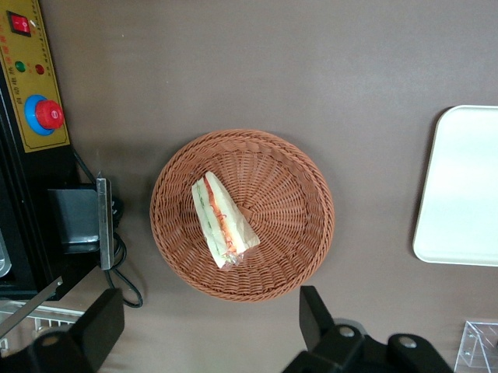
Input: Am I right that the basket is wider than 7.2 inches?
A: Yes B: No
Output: A
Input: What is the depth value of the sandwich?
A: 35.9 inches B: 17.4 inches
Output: B
